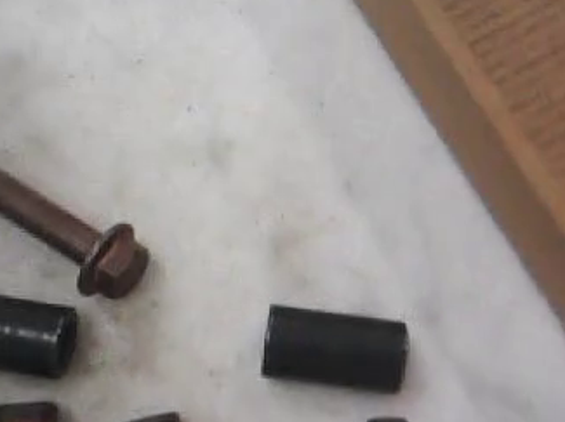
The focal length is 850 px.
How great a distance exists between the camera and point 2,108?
0.761ft

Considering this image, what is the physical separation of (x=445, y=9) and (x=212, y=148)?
75 millimetres

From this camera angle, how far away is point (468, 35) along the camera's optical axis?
23.4cm

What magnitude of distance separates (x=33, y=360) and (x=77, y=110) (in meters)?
0.071

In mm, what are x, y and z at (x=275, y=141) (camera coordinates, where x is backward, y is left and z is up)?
(-230, 2, 19)

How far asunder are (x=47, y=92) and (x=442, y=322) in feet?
0.401

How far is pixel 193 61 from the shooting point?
0.773 ft

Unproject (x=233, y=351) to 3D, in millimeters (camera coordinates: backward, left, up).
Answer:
(-214, 12, -36)

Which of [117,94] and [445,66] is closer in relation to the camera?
[445,66]

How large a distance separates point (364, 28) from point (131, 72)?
65mm

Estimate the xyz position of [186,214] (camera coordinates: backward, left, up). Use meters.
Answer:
(-0.224, 0.025, -0.001)

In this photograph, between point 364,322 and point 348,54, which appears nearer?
point 364,322

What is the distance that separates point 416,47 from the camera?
21.4cm

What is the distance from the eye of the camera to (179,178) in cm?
22.7

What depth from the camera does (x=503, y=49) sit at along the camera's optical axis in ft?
0.767

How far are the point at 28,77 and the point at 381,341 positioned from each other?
0.120 meters

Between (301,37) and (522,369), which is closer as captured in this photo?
(522,369)

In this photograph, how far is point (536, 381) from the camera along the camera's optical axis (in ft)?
0.698

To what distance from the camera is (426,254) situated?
0.221 m

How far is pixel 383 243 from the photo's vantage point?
0.222 metres

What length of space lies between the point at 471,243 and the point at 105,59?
0.365ft
